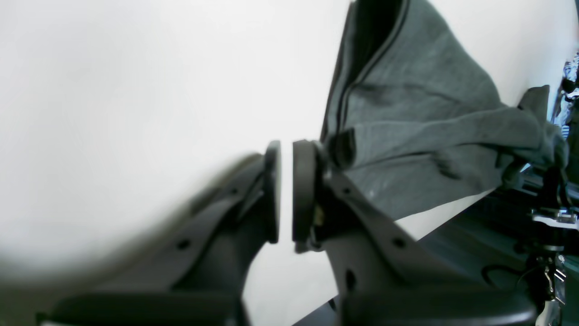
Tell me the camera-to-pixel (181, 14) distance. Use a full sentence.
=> The distance from the camera to pixel (181, 14) is 8.5 cm.
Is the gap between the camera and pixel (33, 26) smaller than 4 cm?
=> No
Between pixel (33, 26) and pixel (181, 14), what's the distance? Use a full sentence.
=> Between pixel (33, 26) and pixel (181, 14), the distance is 4.0 cm.
